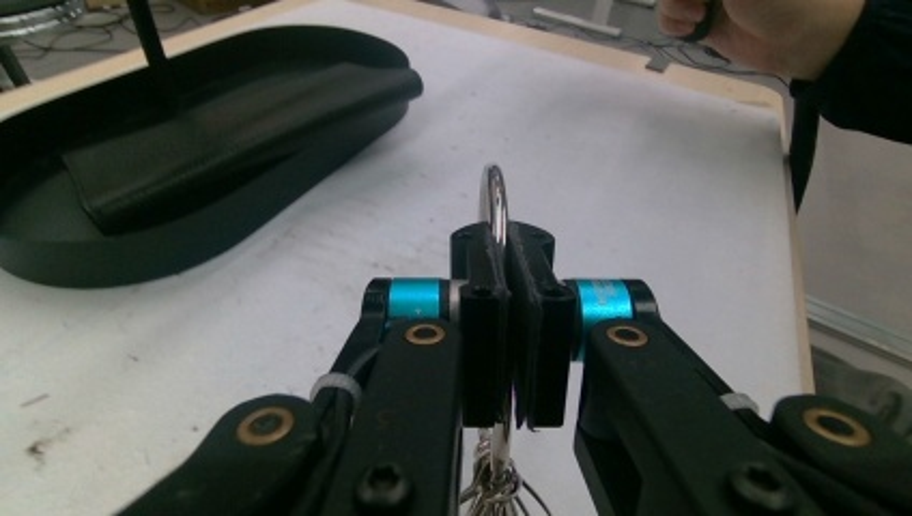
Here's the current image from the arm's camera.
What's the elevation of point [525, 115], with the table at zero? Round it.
~0 cm
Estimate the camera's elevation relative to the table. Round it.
~18 cm
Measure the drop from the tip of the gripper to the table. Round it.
~9 cm
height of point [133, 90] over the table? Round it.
~2 cm
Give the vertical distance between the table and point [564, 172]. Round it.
~0 cm
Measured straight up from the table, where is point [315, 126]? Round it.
~4 cm
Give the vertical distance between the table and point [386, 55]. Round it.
~2 cm
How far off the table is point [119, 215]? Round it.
~3 cm
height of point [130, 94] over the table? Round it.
~2 cm
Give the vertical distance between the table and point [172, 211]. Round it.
~3 cm
